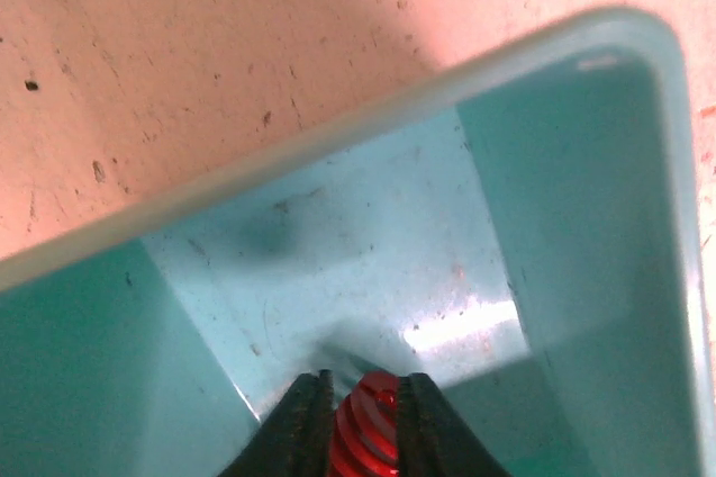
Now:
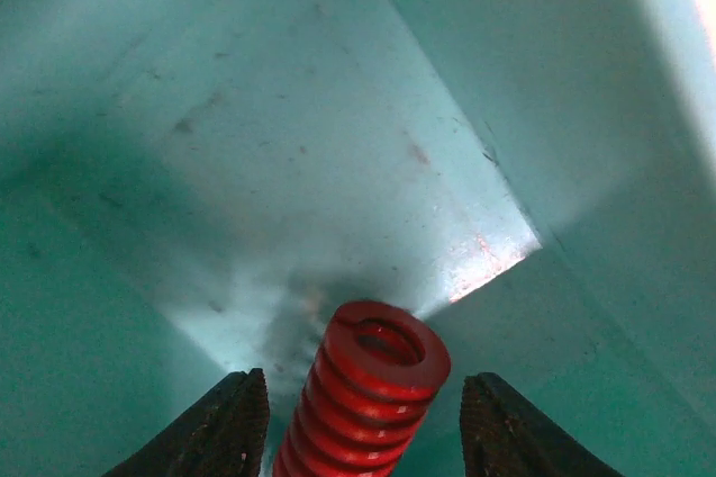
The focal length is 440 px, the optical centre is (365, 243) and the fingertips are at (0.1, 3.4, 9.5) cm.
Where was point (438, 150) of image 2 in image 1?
[475, 272]
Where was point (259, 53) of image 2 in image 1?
[362, 169]
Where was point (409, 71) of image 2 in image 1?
[471, 211]
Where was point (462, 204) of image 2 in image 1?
[480, 314]
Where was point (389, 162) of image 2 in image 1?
[435, 272]
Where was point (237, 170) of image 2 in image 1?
[313, 250]
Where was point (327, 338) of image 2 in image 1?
[352, 398]
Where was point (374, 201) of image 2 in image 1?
[413, 298]
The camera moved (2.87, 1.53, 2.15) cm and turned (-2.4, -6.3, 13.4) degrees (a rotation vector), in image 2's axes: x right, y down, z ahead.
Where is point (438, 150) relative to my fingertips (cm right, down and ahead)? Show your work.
Match in image 1: (475, 272)
Lens distortion: small
With the camera's turn undone = (475, 272) rotated by (2.4, 6.3, -13.4) degrees = (529, 221)
Shift in x = 529 - 438 = 91 px
Pixels from centre = 529 - 365 = 164 px
Depth = (focal length · move right - pixels from centre · move ahead) / shift = (440 · 2.87 - 164 · 2.15) / 91 = (1262.8 - 352.6) / 91 = 910.2 / 91 = 10.0 cm
Right of the camera = (x - centre x) · depth / focal length = (438 - 365) · 10.0 / 440 = 1.7 cm
Down from the camera = (y - centre y) · depth / focal length = (150 - 243) · 10.0 / 440 = -2.1 cm
From the fingertips = (right, down, depth) - fingertips = (1.7, -2.1, 10.0) - (0.1, 3.4, 9.5) = (1.6, -5.5, 0.5) cm
Between the fingers? no
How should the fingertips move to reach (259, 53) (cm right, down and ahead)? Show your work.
Match in image 1: (362, 169)
Lens distortion: small
With the camera's turn undone = (362, 169) rotated by (2.4, 6.3, -13.4) degrees = (391, 147)
Shift in x = 391 - 259 = 132 px
Pixels from centre = 391 - 365 = 26 px
Depth = (focal length · move right - pixels from centre · move ahead) / shift = (440 · 2.87 - 26 · 2.15) / 132 = (1262.8 - 55.9) / 132 = 1206.9 / 132 = 9.1 cm
Right of the camera = (x - centre x) · depth / focal length = (259 - 365) · 9.1 / 440 = -2.2 cm
Down from the camera = (y - centre y) · depth / focal length = (53 - 243) · 9.1 / 440 = -3.9 cm
From the fingertips = (right, down, depth) - fingertips = (-2.2, -3.9, 9.1) - (0.1, 3.4, 9.5) = (-2.3, -7.3, -0.4) cm
Between the fingers? no
